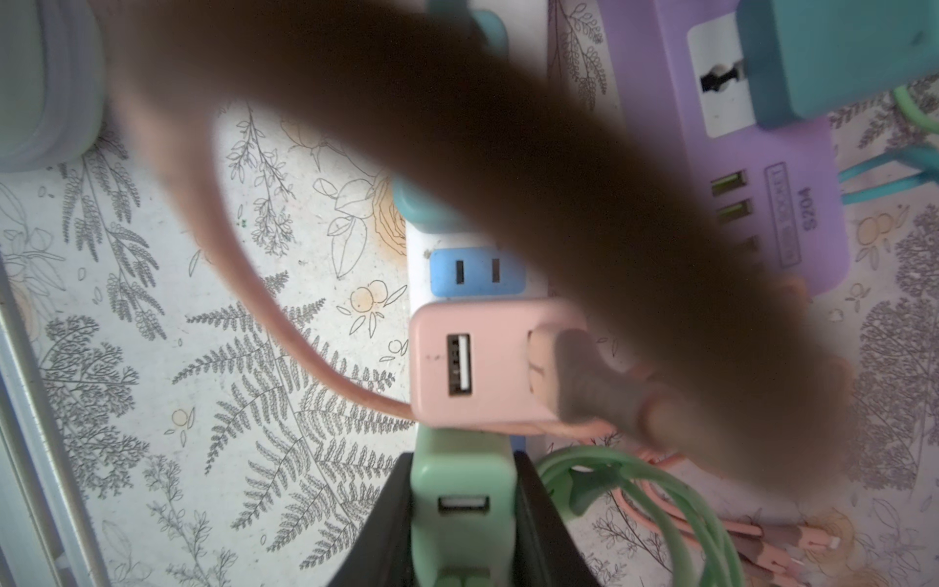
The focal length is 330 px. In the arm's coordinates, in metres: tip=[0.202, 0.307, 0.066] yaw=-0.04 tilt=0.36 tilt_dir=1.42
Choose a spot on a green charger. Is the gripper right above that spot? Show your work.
Green charger: at (460, 490)
Going straight down, the gripper lands at: (460, 473)
Gap right in the picture: about -0.001 m
Gap up in the picture: about 0.008 m (measured in the arm's xy plane; from this camera angle, the point appears below the landing spot)
Picture right, in the arm's axes = (cos(yaw), sin(yaw)) = (cos(-0.04), sin(-0.04)) = (0.999, -0.040)
Picture up, in the arm's axes = (-sin(yaw), cos(yaw)) = (0.040, 0.999)
Move = gap right * picture right + gap up * picture up = -0.001 * (0.999, -0.040) + 0.008 * (0.040, 0.999) = (-0.001, 0.008) m
Target = tip + move = (0.202, 0.307) + (-0.001, 0.008) = (0.201, 0.315) m
Distance to move = sqrt((-0.001)^2 + 0.008^2) = 0.008 m
Lined up (within 0.02 m)? 0.008 < 0.02, so yes
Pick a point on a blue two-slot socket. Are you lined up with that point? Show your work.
Blue two-slot socket: at (477, 272)
Going straight down, the gripper lands at: (460, 473)
Gap right in the picture: about 0.007 m
Gap up in the picture: about 0.052 m
Picture right, in the arm's axes = (cos(yaw), sin(yaw)) = (cos(-0.04), sin(-0.04)) = (0.999, -0.040)
Picture up, in the arm's axes = (-sin(yaw), cos(yaw)) = (0.040, 0.999)
Move = gap right * picture right + gap up * picture up = 0.007 * (0.999, -0.040) + 0.052 * (0.040, 0.999) = (0.009, 0.052) m
Target = tip + move = (0.202, 0.307) + (0.009, 0.052) = (0.211, 0.359) m
Distance to move = sqrt(0.009^2 + 0.052^2) = 0.053 m
Lined up (within 0.02 m)? 0.053 >= 0.02, so no
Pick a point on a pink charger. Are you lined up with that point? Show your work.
Pink charger: at (483, 366)
Going straight down, the gripper lands at: (460, 473)
Gap right in the picture: about 0.005 m
Gap up in the picture: about 0.036 m
Picture right, in the arm's axes = (cos(yaw), sin(yaw)) = (cos(-0.04), sin(-0.04)) = (0.999, -0.040)
Picture up, in the arm's axes = (-sin(yaw), cos(yaw)) = (0.040, 0.999)
Move = gap right * picture right + gap up * picture up = 0.005 * (0.999, -0.040) + 0.036 * (0.040, 0.999) = (0.006, 0.036) m
Target = tip + move = (0.202, 0.307) + (0.006, 0.036) = (0.208, 0.343) m
Distance to move = sqrt(0.006^2 + 0.036^2) = 0.036 m
Lined up (within 0.02 m)? 0.036 >= 0.02, so no
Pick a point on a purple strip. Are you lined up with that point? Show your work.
Purple strip: at (813, 163)
Going straight down, the gripper lands at: (460, 473)
Gap right in the picture: about 0.122 m
Gap up in the picture: about 0.087 m
Picture right, in the arm's axes = (cos(yaw), sin(yaw)) = (cos(-0.04), sin(-0.04)) = (0.999, -0.040)
Picture up, in the arm's axes = (-sin(yaw), cos(yaw)) = (0.040, 0.999)
Move = gap right * picture right + gap up * picture up = 0.122 * (0.999, -0.040) + 0.087 * (0.040, 0.999) = (0.125, 0.082) m
Target = tip + move = (0.202, 0.307) + (0.125, 0.082) = (0.327, 0.389) m
Distance to move = sqrt(0.125^2 + 0.082^2) = 0.149 m
Lined up (within 0.02 m)? 0.149 >= 0.02, so no
